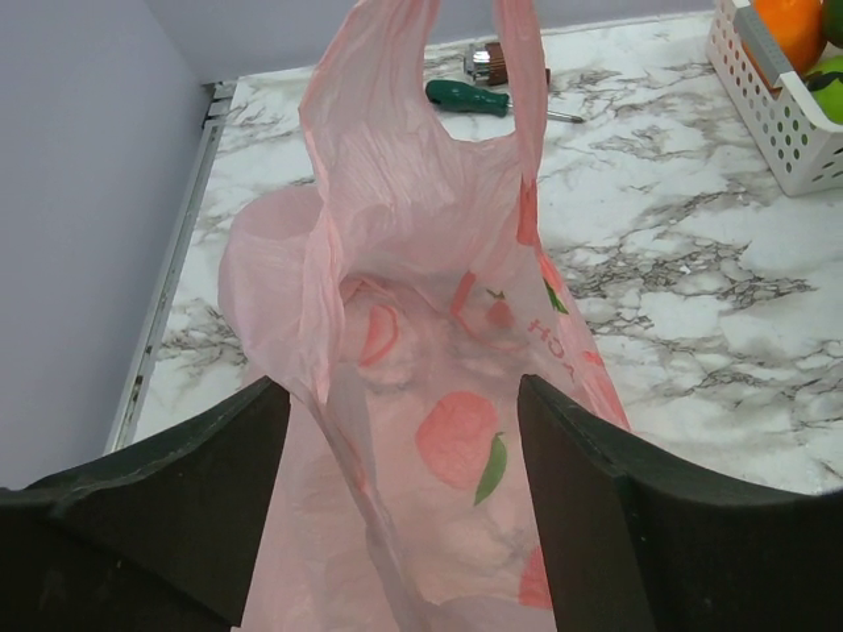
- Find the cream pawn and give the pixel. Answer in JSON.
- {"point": null}
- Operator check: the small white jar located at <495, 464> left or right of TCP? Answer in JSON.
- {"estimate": null}
- Give a pixel on the green-handled screwdriver, and its distance along the optical axis in centimetres. Answer in JSON.
- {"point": [474, 98], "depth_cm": 51.4}
